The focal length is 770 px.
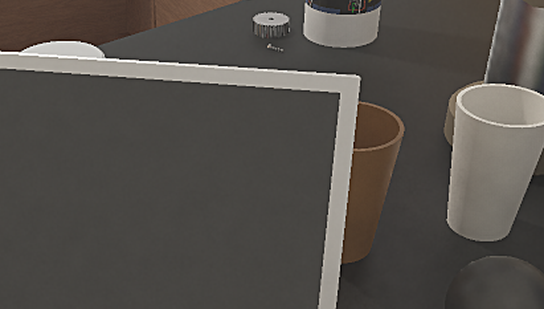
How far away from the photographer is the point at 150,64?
1.334 feet

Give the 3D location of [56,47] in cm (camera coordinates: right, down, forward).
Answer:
(-16.4, -8.2, 57.8)

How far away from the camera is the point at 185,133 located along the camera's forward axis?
0.41m

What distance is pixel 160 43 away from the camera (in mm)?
935

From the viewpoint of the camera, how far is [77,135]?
0.41 m

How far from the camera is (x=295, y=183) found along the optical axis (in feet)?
1.33

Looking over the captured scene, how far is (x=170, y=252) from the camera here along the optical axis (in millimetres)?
417

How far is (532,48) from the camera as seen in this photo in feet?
2.20

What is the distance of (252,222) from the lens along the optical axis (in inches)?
16.17

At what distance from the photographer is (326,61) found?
2.948ft
